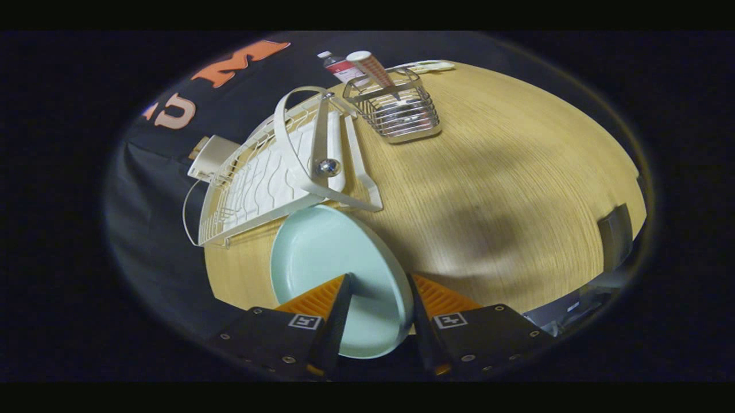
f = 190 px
I need to know which is nearer the camera, the wooden table located at (517, 171) or the white dish rack located at (258, 177).
[A] the wooden table
[B] the white dish rack
[A]
What is the true 3D distance from the wooden table located at (517, 171) to the white dish rack located at (258, 177)?
[A] 89.0 cm
[B] 184.4 cm
[C] 382.0 cm
[D] 43.0 cm
[D]
Tell me if pixel (410, 164) is nearer to the camera than 9.5 cm.
[A] Yes
[B] No
[B]
What is the distance between the camera and pixel (469, 93)?
[A] 3.1 cm
[B] 5.6 cm
[C] 9.9 cm
[D] 17.8 cm
[D]
nearer the camera? pixel (282, 319) or pixel (415, 293)
[A] pixel (415, 293)
[B] pixel (282, 319)
[B]
Say the depth of pixel (474, 258).
[A] 27.4 cm
[B] 13.9 cm
[C] 107.1 cm
[D] 54.1 cm
[B]
